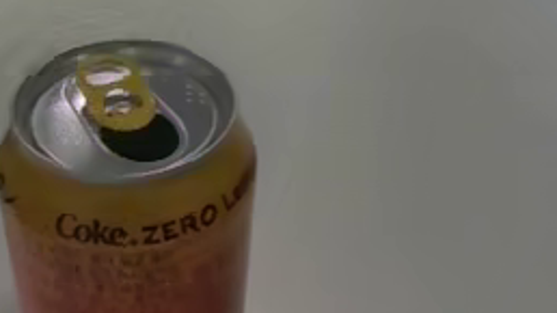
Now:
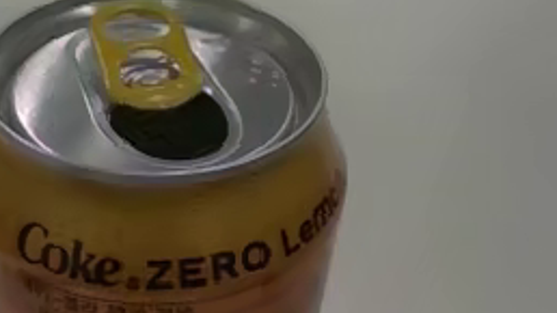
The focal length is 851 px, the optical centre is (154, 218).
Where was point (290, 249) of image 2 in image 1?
[229, 205]
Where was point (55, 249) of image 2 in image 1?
[82, 227]
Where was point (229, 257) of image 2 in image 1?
[191, 218]
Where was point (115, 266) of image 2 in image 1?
[121, 233]
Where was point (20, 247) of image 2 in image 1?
[58, 229]
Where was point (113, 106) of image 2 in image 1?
[102, 130]
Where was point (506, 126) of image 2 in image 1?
[381, 79]
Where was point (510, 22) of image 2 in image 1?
out of view
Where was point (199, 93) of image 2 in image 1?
[155, 115]
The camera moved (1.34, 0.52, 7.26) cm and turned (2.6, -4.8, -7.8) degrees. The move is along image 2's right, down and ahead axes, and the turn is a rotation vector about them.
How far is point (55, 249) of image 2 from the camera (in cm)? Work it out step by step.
Same point in image 1: (82, 227)
Lens distortion: small
Corrected for the turn = (82, 227) rotated by (-2.6, 4.8, 7.8) degrees = (150, 260)
Parallax in x = 150 - 55 = 95 px
Pixels from centre = 150 - 154 = -4 px
Depth = (focal length · move right - pixels from centre · move ahead) / parallax = (851 · 1.34 - (-4) · 7.26) / 95 = (1140.34 - (-29.04)) / 95 = 1169.38 / 95 = 12.3 cm
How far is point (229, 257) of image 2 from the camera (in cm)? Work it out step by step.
Same point in image 1: (191, 218)
Lens distortion: small
Corrected for the turn = (191, 218) rotated by (-2.6, 4.8, 7.8) degrees = (260, 267)
Parallax in x = 260 - 229 = 31 px
Pixels from centre = 260 - 154 = 106 px
Depth = (focal length · move right - pixels from centre · move ahead) / parallax = (851 · 1.34 - 106 · 7.26) / 31 = (1140.34 - 769.56) / 31 = 370.78 / 31 = 12.0 cm
